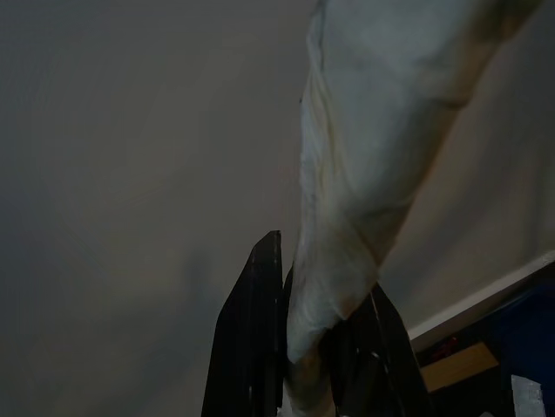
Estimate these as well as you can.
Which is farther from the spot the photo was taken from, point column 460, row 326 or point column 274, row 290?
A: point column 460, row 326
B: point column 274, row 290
A
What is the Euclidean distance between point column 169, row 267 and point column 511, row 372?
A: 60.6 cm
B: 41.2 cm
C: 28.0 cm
A
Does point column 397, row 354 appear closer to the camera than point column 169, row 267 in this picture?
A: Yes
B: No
A
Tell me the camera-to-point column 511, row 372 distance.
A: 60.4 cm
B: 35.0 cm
A
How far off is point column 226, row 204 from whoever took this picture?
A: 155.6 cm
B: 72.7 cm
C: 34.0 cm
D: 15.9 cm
C
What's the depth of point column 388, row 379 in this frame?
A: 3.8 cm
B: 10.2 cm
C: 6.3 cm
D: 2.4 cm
C
